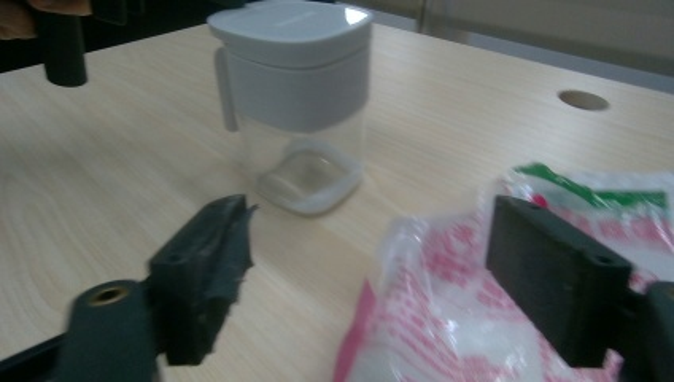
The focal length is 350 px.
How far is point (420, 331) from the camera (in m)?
0.135
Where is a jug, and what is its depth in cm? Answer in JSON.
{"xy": [293, 53], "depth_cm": 16.7}
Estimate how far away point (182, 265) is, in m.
0.063
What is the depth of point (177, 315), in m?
0.065
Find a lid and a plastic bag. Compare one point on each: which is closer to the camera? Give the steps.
Lid: at (282, 34), depth ≈ 17.3 cm
Plastic bag: at (441, 328), depth ≈ 13.8 cm
Comparison: 13.8 < 17.3
Closer: plastic bag
